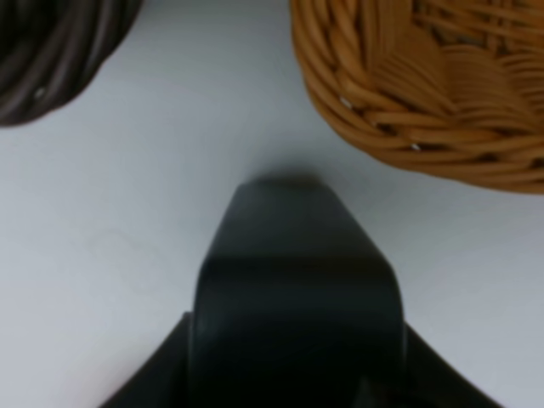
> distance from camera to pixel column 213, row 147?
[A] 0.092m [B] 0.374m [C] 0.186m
[C]
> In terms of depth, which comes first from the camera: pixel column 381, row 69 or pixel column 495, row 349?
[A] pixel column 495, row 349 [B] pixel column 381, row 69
[B]
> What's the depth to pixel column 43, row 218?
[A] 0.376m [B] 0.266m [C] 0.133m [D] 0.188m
[D]
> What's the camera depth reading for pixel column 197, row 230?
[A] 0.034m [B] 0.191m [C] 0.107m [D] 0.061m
[B]
